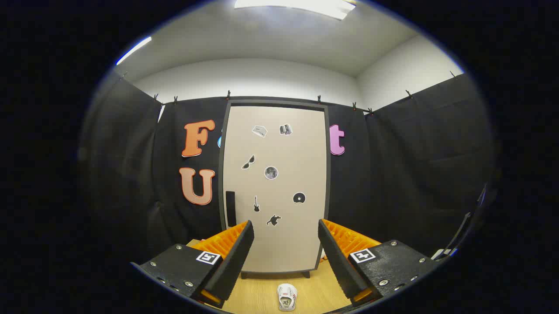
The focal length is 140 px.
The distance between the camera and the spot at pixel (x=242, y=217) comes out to 17in.
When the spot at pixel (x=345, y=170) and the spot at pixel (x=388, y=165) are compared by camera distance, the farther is the spot at pixel (x=345, y=170).
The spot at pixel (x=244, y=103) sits 19in from the camera.
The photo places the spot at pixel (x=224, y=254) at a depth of 3in.
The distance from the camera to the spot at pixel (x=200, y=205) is 36in.
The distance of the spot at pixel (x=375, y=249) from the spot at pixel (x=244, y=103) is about 23in.
